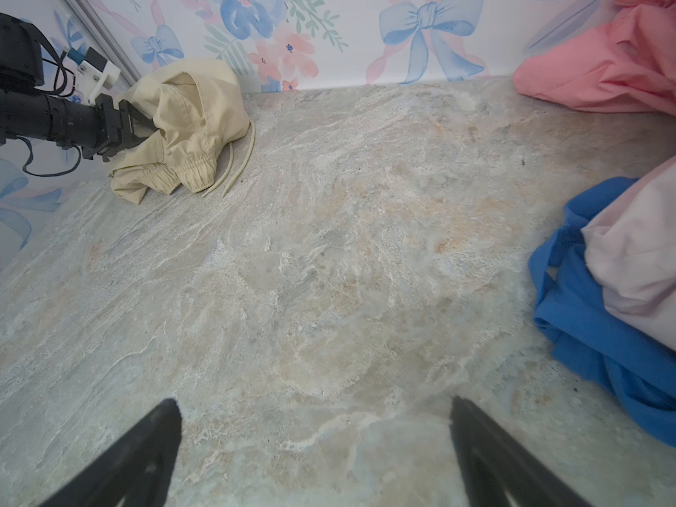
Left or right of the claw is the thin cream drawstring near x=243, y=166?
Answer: Left, judging by the image.
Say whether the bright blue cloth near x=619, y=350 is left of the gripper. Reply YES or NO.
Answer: NO
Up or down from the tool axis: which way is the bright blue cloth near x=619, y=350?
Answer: Move the gripper down.
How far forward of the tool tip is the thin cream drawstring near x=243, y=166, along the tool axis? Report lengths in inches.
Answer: Looks like 16.8 inches.
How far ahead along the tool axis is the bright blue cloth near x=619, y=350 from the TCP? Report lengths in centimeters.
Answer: 8.5 centimeters from the fingertips.
